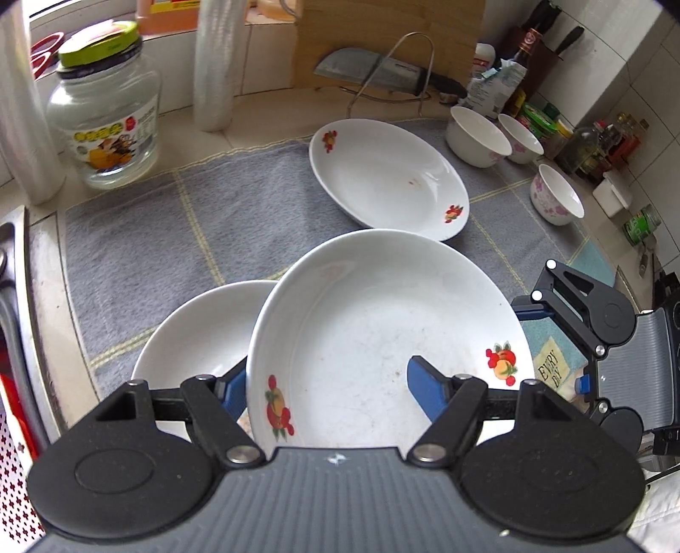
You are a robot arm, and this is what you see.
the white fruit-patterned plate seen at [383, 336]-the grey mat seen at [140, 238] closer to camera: The white fruit-patterned plate.
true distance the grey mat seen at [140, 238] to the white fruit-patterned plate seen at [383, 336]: 21.5 centimeters.
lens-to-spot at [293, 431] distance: 13.7 centimeters.
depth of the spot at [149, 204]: 24.8 centimeters.
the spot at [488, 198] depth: 40.2 centimeters.
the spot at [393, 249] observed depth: 17.1 centimeters.
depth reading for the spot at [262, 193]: 28.7 centimeters.
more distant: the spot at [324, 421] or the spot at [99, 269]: The spot at [99, 269].
